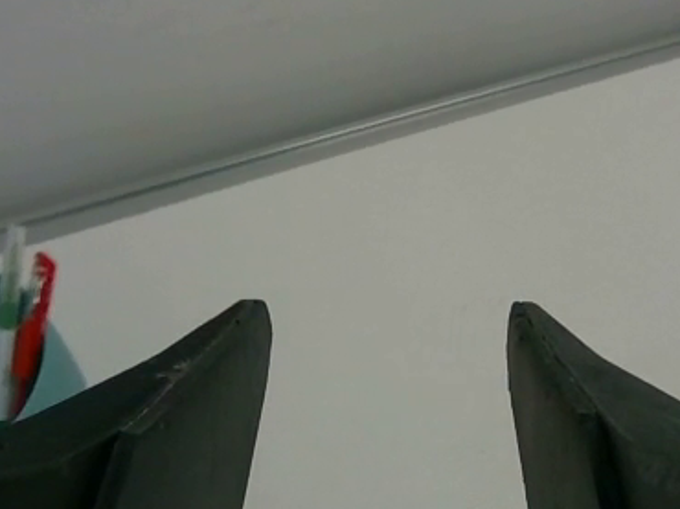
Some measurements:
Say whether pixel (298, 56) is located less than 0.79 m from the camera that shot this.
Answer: Yes.
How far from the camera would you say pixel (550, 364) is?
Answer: 10.4 cm.
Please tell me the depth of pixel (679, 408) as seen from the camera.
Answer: 8.6 cm.
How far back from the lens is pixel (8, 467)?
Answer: 6.9 cm.
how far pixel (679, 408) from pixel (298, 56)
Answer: 56.1 cm.
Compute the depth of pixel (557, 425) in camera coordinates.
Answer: 9.7 cm.
